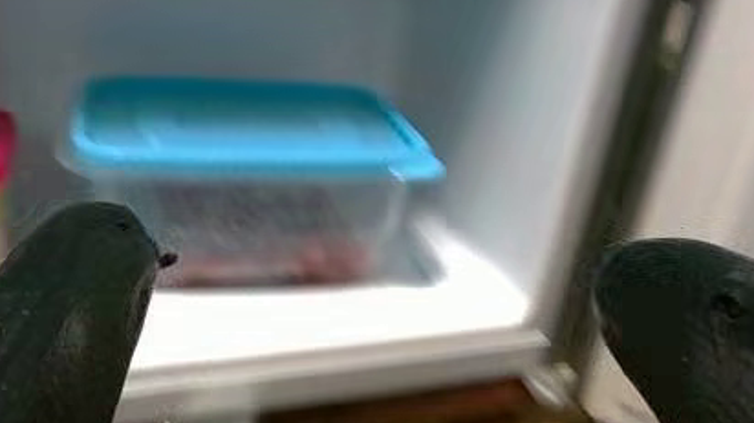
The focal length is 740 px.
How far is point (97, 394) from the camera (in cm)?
7.8
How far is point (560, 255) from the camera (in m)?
0.389
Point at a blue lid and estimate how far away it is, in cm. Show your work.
Pixel: (136, 125)
Endpoints: (72, 123), (419, 135)
Apparent size = sqrt((419 - 72)^2 + (135 - 123)^2) = 347 px
True size: about 18.8 cm
Distance = focal length * true size / apparent size = 740 * 18.8 / 347 = 40.1 cm
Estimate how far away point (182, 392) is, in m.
0.345
